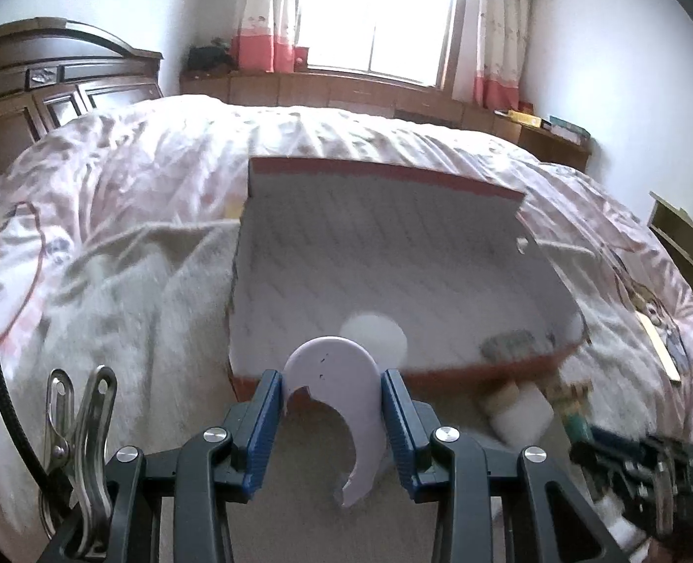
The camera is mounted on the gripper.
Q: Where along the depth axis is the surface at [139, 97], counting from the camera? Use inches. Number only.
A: 42.5
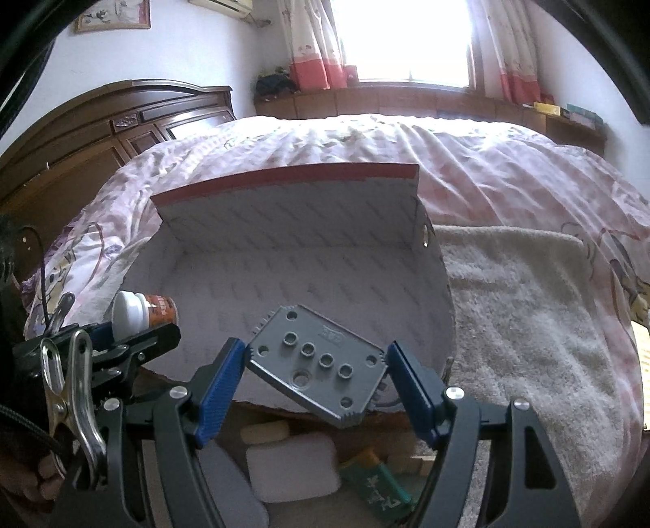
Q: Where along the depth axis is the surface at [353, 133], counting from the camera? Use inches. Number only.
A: 17.3
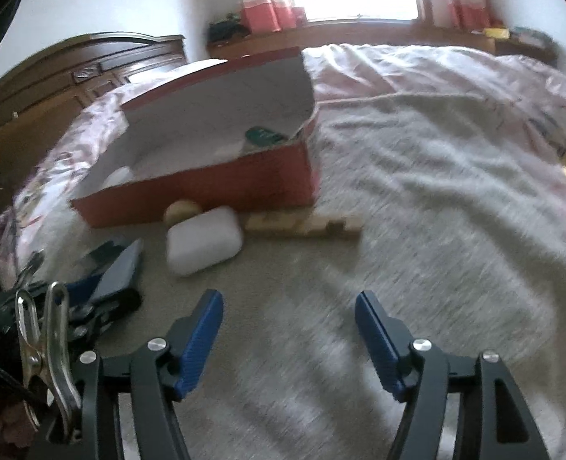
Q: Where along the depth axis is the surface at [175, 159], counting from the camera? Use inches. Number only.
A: 11.3
